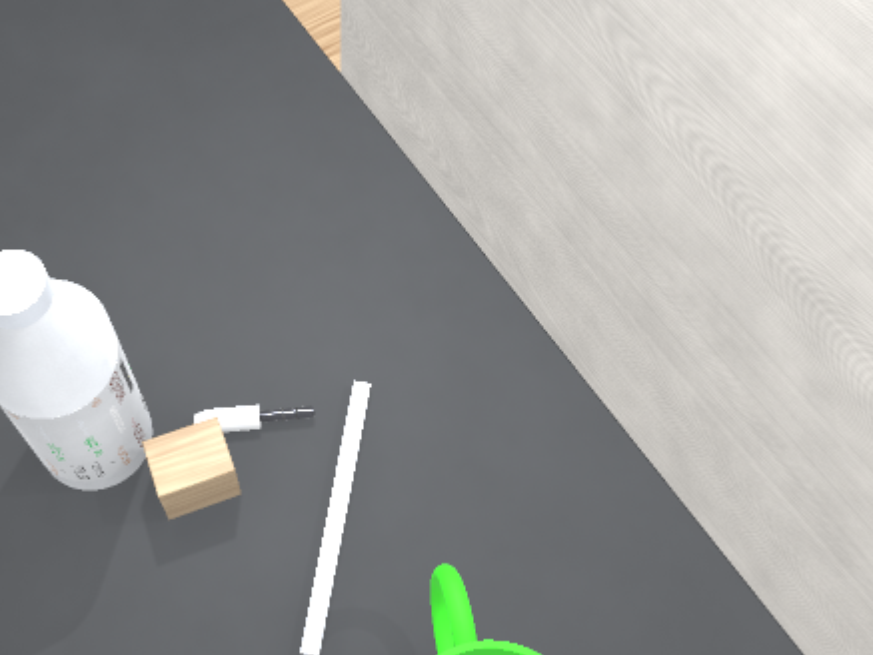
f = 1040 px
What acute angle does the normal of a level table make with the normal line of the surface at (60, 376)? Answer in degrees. 63 deg
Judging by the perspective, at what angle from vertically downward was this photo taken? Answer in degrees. 27 deg
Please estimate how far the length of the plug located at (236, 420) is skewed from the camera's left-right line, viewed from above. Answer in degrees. 8 deg
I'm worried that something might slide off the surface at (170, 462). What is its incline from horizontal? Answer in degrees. 0 deg
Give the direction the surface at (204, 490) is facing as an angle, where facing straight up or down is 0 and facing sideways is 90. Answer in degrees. 89 deg
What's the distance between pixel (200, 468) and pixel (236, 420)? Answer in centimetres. 5 cm
